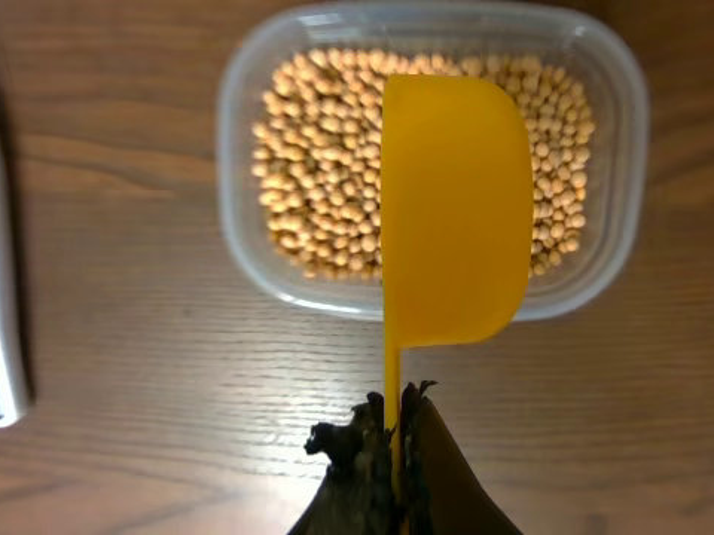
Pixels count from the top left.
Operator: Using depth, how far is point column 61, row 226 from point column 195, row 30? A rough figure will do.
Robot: It comes to 5 inches.
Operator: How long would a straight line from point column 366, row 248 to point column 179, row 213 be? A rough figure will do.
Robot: Just about 5 inches.
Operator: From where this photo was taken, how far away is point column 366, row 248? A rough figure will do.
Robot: Close to 8 inches.
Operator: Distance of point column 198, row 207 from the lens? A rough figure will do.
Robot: Roughly 11 inches.
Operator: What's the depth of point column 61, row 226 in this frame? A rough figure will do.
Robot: Approximately 11 inches.
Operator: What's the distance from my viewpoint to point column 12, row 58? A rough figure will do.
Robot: Roughly 10 inches.
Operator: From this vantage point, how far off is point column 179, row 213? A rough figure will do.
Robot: Around 11 inches.
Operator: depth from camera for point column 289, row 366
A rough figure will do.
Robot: 11 inches from the camera.
